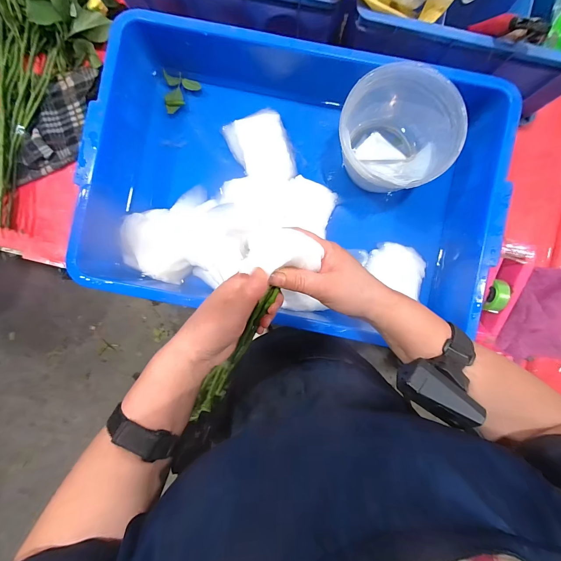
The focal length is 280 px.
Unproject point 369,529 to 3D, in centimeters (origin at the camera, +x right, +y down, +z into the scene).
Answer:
(4.4, 12.3, 13.8)

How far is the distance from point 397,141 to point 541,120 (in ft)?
0.894

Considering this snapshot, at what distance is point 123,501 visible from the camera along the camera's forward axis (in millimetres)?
230

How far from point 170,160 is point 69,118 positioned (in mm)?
212

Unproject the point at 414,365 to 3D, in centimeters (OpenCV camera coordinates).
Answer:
(12.3, 7.8, 25.5)

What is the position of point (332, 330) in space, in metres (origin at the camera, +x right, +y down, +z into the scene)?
(0.074, 0.070, 0.390)

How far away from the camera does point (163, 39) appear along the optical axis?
44.6 centimetres

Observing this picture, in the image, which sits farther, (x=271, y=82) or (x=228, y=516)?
(x=271, y=82)

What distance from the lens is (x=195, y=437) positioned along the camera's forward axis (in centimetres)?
28.1

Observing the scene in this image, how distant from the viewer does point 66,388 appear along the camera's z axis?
54.70 inches

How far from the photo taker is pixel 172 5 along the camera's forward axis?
414mm

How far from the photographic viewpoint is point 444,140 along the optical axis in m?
0.403

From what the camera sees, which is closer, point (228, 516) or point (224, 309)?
point (228, 516)

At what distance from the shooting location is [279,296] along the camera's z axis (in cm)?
31.3

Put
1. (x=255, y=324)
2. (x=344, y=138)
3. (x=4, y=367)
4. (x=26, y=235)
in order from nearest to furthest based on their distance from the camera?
(x=255, y=324)
(x=344, y=138)
(x=26, y=235)
(x=4, y=367)

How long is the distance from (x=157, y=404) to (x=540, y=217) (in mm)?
691

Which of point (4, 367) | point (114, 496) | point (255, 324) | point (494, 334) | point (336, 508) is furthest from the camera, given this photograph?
point (4, 367)

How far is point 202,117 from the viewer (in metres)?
0.490

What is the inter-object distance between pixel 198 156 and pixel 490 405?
1.757 ft

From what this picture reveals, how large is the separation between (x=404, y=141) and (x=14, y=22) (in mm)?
674

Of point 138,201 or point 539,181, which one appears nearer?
point 138,201

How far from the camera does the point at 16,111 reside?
477mm

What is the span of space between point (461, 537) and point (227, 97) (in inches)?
23.41
